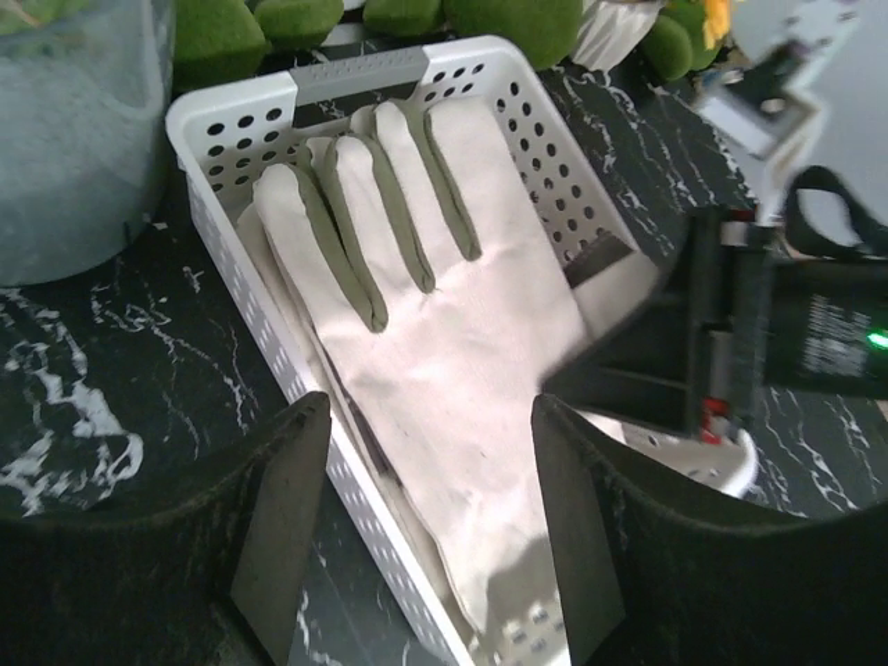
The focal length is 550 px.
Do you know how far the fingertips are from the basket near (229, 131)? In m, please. 0.184
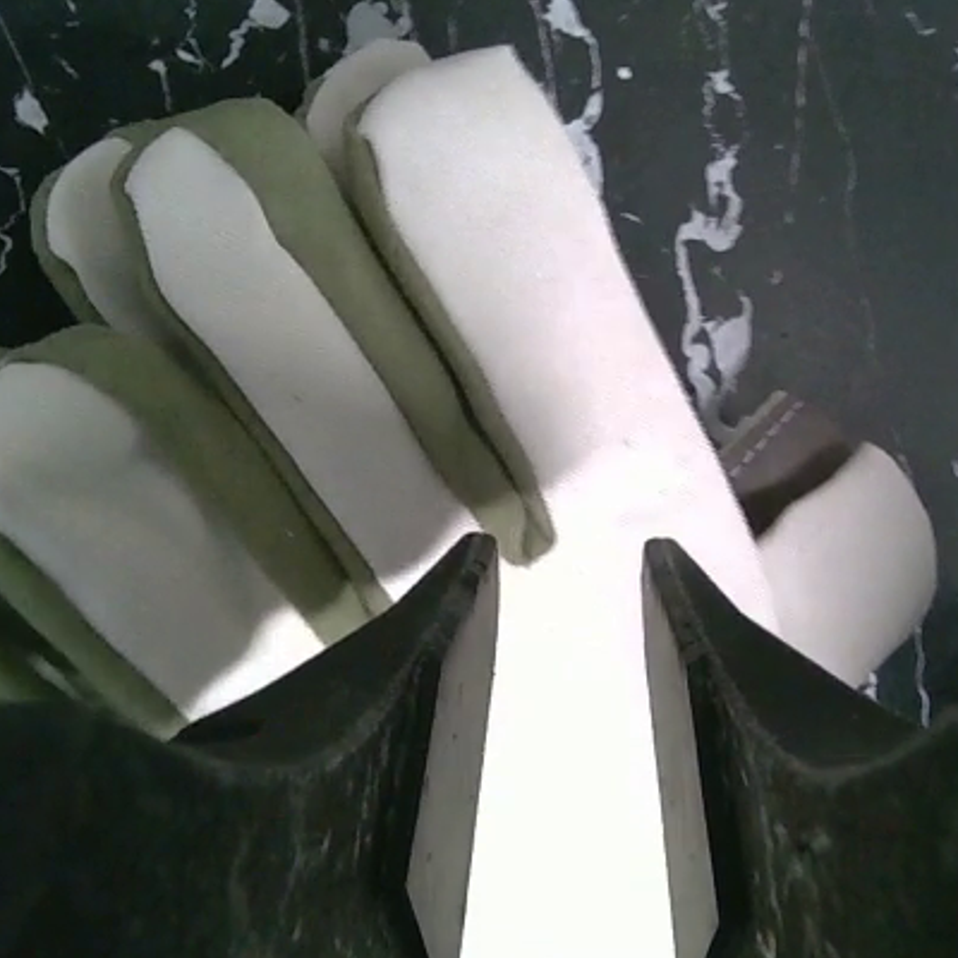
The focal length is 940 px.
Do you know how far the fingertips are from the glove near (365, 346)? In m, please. 0.046
